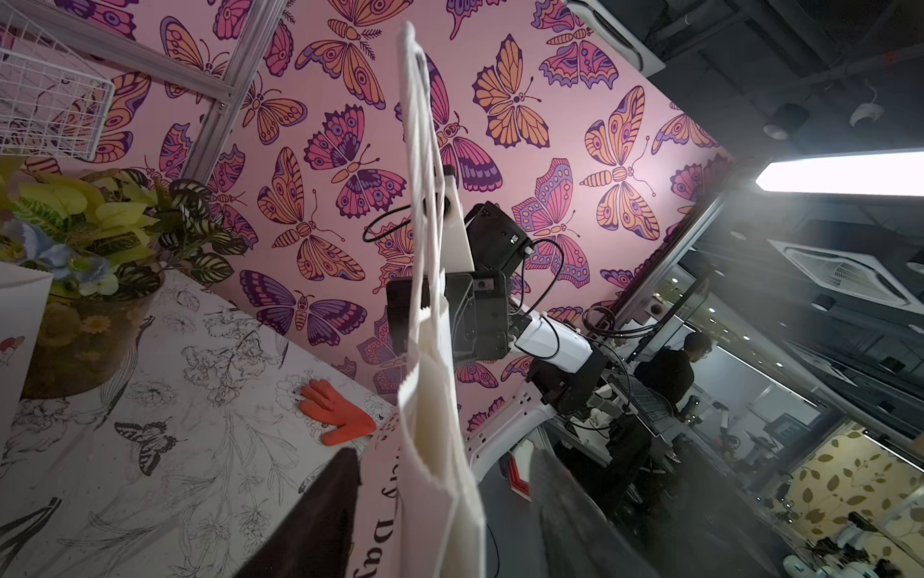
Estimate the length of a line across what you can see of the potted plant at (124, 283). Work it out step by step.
Actual span ≈ 26.3 cm
Edge pixels: (124, 169), (124, 353)
Span in the image = 353 − 169 = 184 px
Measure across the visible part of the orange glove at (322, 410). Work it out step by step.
Actual span ≈ 14.8 cm
Edge pixels: (300, 391), (356, 438)
Span in the image = √((356 − 300)² + (438 − 391)²) = 73 px
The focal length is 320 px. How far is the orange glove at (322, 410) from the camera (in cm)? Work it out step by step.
Depth = focal length × actual span / span in the image = 320 × 14.8 / 73 = 64.9 cm
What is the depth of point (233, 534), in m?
0.43
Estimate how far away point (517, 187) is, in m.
0.73
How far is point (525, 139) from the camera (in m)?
0.71
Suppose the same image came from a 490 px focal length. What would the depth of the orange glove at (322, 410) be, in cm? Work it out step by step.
Depth = focal length × actual span / span in the image = 490 × 14.8 / 73 = 99.3 cm
